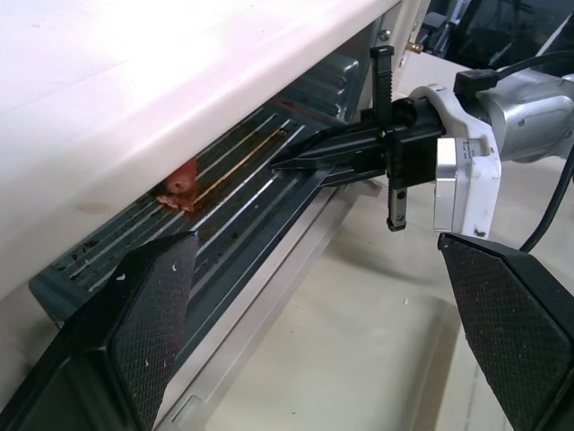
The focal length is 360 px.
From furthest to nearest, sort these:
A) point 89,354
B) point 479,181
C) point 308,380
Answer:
point 308,380
point 479,181
point 89,354

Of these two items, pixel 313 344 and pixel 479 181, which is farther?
pixel 313 344

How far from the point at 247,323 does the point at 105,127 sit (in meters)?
0.178

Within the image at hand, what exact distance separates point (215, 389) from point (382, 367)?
10.6 cm

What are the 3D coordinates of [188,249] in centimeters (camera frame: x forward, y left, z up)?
(9.3, 2.6, -0.9)

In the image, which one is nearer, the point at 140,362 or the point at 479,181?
the point at 140,362

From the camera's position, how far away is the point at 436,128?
0.186 m

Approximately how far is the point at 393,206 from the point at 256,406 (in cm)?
14.2

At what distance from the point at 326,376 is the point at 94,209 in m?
0.186

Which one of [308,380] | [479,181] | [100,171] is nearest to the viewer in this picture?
[100,171]

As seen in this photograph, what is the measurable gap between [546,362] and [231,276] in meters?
0.148

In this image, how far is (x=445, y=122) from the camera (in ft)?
0.603

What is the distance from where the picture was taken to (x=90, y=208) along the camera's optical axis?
7.8 centimetres

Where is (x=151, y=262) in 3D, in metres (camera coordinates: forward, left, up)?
(0.075, 0.029, -0.010)

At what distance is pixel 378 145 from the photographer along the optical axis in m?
0.211

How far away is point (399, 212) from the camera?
8.58 inches

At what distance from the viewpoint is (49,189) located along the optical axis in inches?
2.78

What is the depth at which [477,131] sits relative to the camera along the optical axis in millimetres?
165

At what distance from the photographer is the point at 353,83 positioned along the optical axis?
10.23 inches

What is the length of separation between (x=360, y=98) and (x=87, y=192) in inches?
9.12

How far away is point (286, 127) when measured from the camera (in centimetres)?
25.7

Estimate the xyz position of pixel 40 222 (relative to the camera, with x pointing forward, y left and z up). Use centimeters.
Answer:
(6.9, 4.9, -0.1)

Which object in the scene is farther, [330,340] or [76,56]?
[330,340]
